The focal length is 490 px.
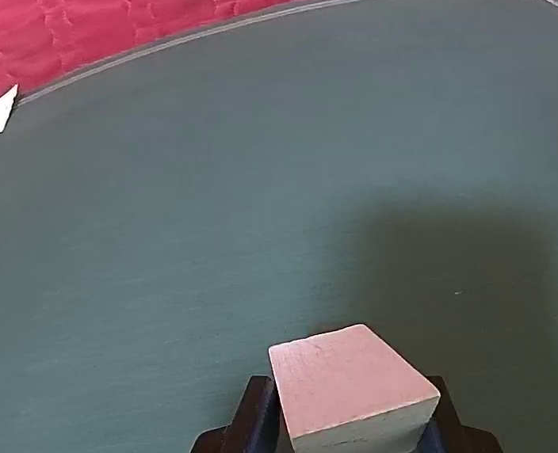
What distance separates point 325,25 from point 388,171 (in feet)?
0.848

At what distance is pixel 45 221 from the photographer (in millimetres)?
286

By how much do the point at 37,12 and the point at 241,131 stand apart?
1.283 ft

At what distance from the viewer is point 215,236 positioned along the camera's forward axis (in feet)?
0.760

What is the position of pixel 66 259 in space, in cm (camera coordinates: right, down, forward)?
(-11.7, 1.6, 24.9)

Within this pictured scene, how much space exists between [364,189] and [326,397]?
149 millimetres

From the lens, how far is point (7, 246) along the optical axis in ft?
0.909

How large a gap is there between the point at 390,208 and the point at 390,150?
48 millimetres

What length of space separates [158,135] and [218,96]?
57mm

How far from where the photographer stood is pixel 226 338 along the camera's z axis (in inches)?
7.23

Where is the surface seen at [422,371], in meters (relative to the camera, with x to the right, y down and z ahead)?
(0.047, 0.048, 0.153)

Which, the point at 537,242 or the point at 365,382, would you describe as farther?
the point at 537,242

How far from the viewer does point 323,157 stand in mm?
263

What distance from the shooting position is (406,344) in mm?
162

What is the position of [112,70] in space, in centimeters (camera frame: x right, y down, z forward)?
(-18.1, -16.6, 48.3)

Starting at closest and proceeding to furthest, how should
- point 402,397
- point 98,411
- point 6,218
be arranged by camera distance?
point 402,397, point 98,411, point 6,218

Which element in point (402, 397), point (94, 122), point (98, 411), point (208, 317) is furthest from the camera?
point (94, 122)

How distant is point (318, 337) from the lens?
0.432 feet

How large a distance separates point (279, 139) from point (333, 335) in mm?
177

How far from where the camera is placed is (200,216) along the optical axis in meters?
0.247

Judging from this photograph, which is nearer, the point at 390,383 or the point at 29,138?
the point at 390,383

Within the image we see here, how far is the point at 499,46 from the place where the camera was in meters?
0.341

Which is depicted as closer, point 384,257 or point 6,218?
point 384,257
